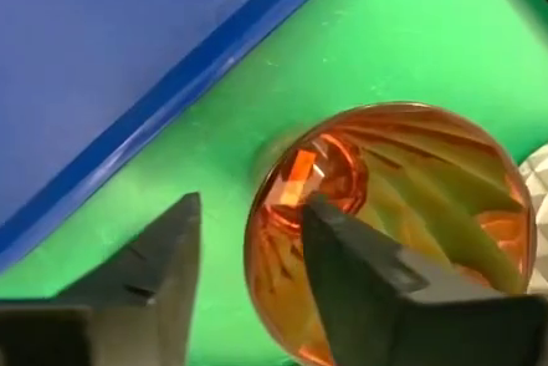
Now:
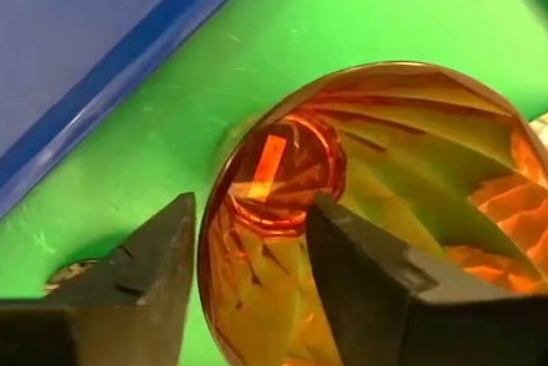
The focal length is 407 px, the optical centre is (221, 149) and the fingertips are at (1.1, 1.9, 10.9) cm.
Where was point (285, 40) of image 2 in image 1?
[317, 67]
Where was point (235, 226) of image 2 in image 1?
[268, 227]
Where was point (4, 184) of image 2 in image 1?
[74, 186]
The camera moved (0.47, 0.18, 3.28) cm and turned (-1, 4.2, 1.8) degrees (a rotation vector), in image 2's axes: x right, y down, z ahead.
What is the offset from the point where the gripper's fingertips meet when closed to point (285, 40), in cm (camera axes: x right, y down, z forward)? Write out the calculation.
In image 1: (317, 67)
Lens distortion: small
With the camera's turn undone = (317, 67) rotated by (1, -4.2, -1.8) degrees = (284, 58)
Disparity in y = 58 - 40 = 18 px
Pixels from centre = 58 - 149 = -91 px
Depth = (focal length * move down - pixels from centre * move ahead) / disparity = (407 * 0.18 - (-91) * 3.28) / 18 = (73.26 - (-298.48)) / 18 = 371.74 / 18 = 20.7 cm
Right of the camera = (x - centre x) * depth / focal length = (285 - 221) * 20.7 / 407 = 3.3 cm
Down from the camera = (y - centre y) * depth / focal length = (40 - 149) * 20.7 / 407 = -5.5 cm
Offset = (right, down, depth) - fingertips = (3.3, -5.5, 20.7) - (1.1, 1.9, 10.9) = (2.2, -7.4, 9.8) cm
Between the fingers? no
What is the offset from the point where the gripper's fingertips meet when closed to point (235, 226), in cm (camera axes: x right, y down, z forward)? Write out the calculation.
In image 1: (268, 227)
Lens distortion: small
With the camera's turn undone = (268, 227) rotated by (1, -4.2, -1.8) degrees = (240, 218)
Disparity in y = 218 - 226 = -8 px, too small to triangulate
Estimated depth: about 12.1 cm
Right of the camera = (x - centre x) * depth / focal length = (235 - 221) * 12.1 / 407 = 0.4 cm
Down from the camera = (y - centre y) * depth / focal length = (226 - 149) * 12.1 / 407 = 2.3 cm
Offset = (right, down, depth) - fingertips = (0.4, 2.3, 12.1) - (1.1, 1.9, 10.9) = (-0.7, 0.4, 1.2) cm
Between the fingers? maybe
